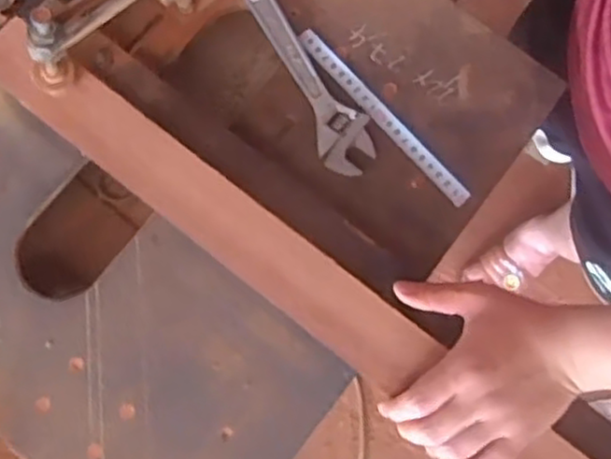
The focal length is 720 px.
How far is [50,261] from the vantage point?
25.10 inches

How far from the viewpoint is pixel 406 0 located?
61.8 centimetres

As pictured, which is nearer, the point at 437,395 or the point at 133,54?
the point at 437,395

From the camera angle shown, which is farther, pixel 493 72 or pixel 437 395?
pixel 493 72

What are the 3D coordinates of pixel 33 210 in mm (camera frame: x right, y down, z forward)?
(-224, -18, 604)

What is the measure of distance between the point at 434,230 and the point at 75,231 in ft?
1.03

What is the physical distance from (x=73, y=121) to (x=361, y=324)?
273 mm

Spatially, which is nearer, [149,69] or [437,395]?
[437,395]

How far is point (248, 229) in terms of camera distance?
557 millimetres

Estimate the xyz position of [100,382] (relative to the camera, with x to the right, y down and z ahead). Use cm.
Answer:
(-15.7, 11.5, 58.1)

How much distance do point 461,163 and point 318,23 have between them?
0.18 m

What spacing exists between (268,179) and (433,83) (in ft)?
0.55

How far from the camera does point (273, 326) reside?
584 millimetres

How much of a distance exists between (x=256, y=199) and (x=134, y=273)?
11.8cm

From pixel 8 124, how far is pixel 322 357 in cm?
32.5

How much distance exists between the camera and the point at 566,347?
19.52 inches

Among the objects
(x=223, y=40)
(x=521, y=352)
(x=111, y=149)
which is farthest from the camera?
(x=223, y=40)

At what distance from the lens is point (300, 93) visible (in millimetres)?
611

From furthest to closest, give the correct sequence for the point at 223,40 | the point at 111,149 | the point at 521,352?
the point at 223,40 → the point at 111,149 → the point at 521,352

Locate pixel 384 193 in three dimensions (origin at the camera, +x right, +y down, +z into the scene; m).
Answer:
(0.065, -0.030, 0.582)

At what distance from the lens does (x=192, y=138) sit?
577 millimetres

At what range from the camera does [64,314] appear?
591 millimetres

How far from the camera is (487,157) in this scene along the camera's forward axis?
1.943 feet
